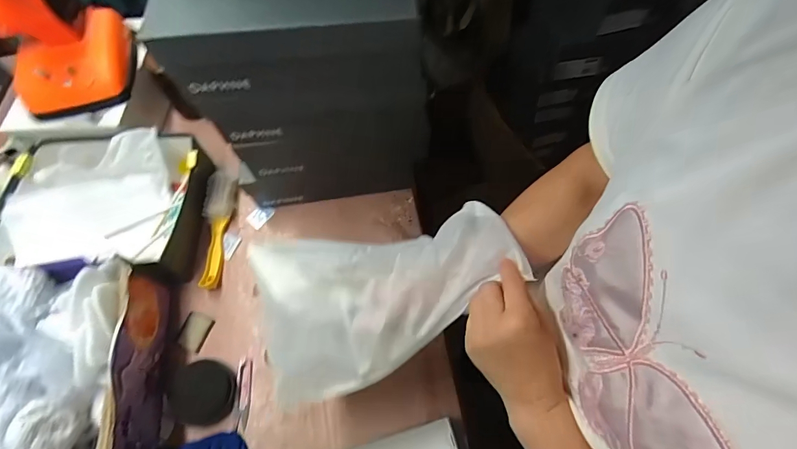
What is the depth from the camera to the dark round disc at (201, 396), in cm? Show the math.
Edge pixels: (166, 391), (236, 391)
Real size parallel to the image plane ≈ 10.5 cm
Size in pixels = 236 − 166 = 70 px
Focal length ≈ 410 px
Distance = focal length × real size / size in pixels = 410 × 10.5 / 70 = 61.5 cm
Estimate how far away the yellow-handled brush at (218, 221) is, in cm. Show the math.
Edge pixels: (226, 172), (204, 288)
Real size parallel to the image plane ≈ 21.3 cm
Size in pixels = √((226 − 204)² + (288 − 172)²) = 118 px
Distance = focal length × real size / size in pixels = 410 × 21.3 / 118 = 74.0 cm
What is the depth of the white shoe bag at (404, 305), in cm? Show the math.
Edge pixels: (262, 328), (534, 276)
Real size parallel to the image plane ≈ 32.0 cm
Size in pixels = √((534 − 262)² + (328 − 276)²) = 277 px
Distance = focal length × real size / size in pixels = 410 × 32.0 / 277 = 47.4 cm
